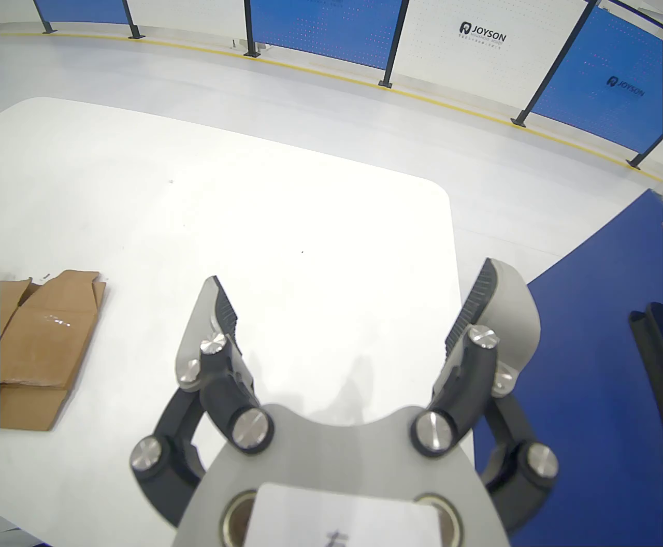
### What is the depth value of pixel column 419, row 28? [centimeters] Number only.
214

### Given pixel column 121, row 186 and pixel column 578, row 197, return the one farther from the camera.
pixel column 578, row 197

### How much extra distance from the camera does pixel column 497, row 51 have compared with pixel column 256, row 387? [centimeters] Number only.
189

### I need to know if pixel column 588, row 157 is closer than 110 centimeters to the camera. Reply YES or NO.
NO

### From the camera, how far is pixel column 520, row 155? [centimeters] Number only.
222

